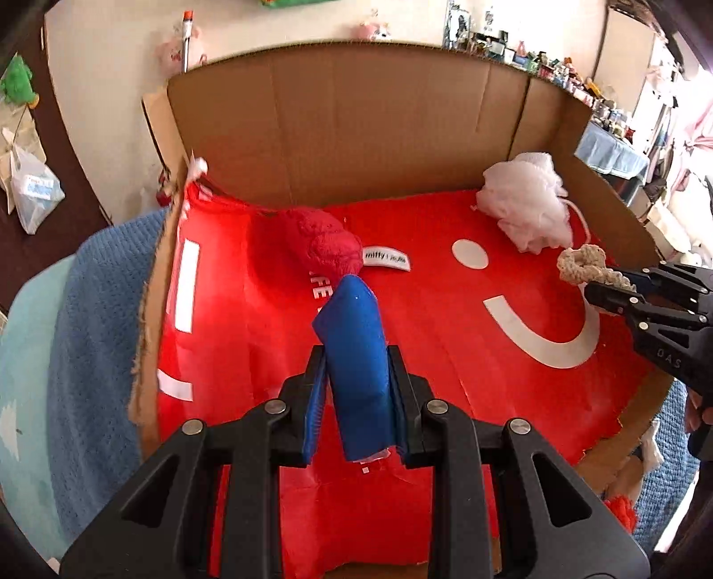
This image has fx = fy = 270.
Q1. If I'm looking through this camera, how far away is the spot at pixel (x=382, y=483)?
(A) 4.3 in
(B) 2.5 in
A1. A

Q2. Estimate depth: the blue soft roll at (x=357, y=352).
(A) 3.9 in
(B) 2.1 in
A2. A

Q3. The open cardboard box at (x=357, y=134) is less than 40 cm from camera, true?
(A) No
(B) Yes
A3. B

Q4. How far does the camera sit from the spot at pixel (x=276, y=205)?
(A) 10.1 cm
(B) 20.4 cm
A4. B

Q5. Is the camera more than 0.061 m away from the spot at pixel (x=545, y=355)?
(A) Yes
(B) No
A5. A

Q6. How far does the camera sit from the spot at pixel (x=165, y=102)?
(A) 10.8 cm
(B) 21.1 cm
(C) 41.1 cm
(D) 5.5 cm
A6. A

